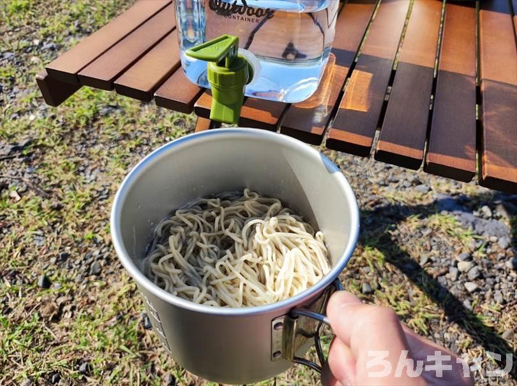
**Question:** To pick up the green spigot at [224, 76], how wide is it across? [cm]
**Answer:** ~2.8 cm

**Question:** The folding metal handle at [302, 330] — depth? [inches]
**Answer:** ~15.9 in

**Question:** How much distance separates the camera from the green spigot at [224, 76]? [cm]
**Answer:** ~43.4 cm

